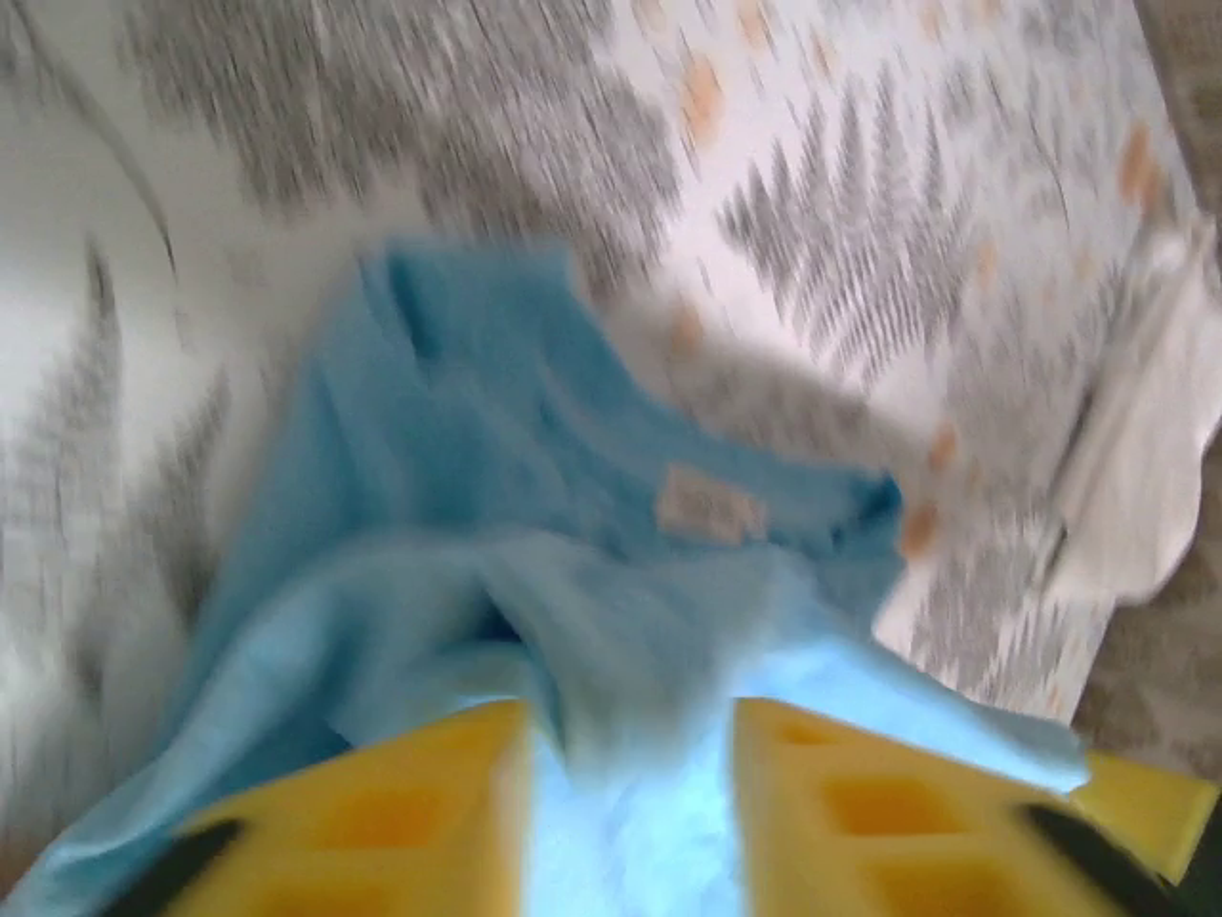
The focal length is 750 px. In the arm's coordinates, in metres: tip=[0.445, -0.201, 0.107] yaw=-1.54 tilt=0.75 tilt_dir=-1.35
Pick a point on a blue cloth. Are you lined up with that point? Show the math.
Blue cloth: pixel (451, 545)
Where the gripper would land if it went straight down: (417, 582)
Gap right in the picture ≈ 0.009 m
Gap up in the picture ≈ 0.003 m
Picture right, in the arm's axes = (cos(yaw), sin(yaw)) = (cos(-1.54), sin(-1.54)) = (0.031, -1.000)
Picture up, in the arm's axes = (-sin(yaw), cos(yaw)) = (1.000, 0.031)
Move = gap right × picture right + gap up × picture up = 0.009 × (0.031, -1.000) + 0.003 × (1.000, 0.031) = (0.003, -0.009) m
Target = tip + move = (0.445, -0.201) + (0.003, -0.009) = (0.448, -0.210) m
Length of the move = √(0.003² + (-0.009)²) = 0.009 m
Lined up (within 0.02 m)? 0.009 < 0.02, so yes
